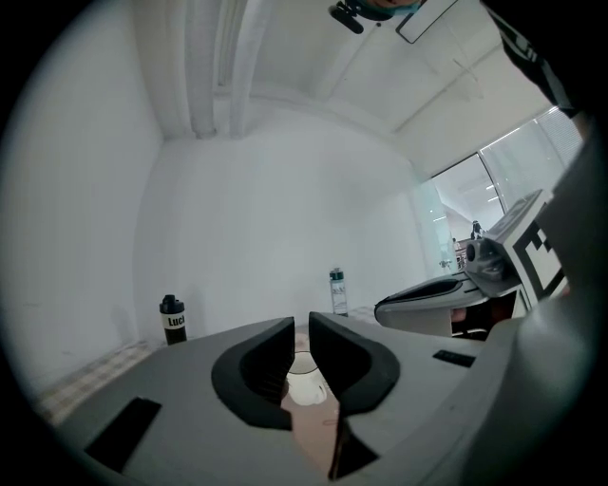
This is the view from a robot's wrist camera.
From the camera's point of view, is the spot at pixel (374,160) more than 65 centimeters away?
yes
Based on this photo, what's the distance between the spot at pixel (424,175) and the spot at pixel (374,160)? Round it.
125 centimeters
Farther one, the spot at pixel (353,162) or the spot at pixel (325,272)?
the spot at pixel (353,162)
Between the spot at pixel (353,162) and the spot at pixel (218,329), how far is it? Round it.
143 centimeters
